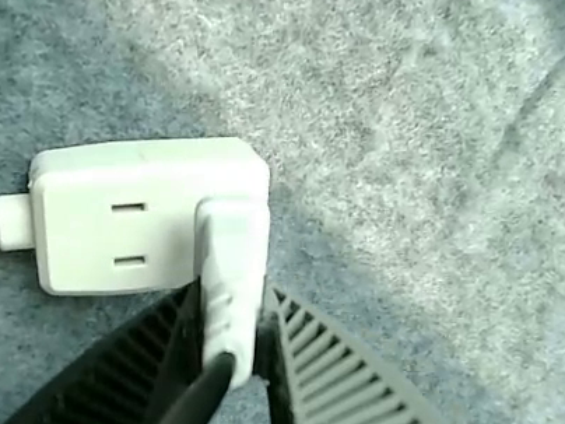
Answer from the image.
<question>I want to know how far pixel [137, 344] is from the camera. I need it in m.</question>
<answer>0.108 metres</answer>
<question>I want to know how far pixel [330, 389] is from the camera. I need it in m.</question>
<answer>0.098 metres</answer>
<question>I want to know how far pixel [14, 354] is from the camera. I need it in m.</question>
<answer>0.150 metres</answer>
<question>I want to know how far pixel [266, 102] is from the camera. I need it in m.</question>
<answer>0.152 metres</answer>
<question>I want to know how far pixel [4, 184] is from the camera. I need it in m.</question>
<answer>0.133 metres</answer>
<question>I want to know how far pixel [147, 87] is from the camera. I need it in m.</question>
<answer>0.139 metres</answer>
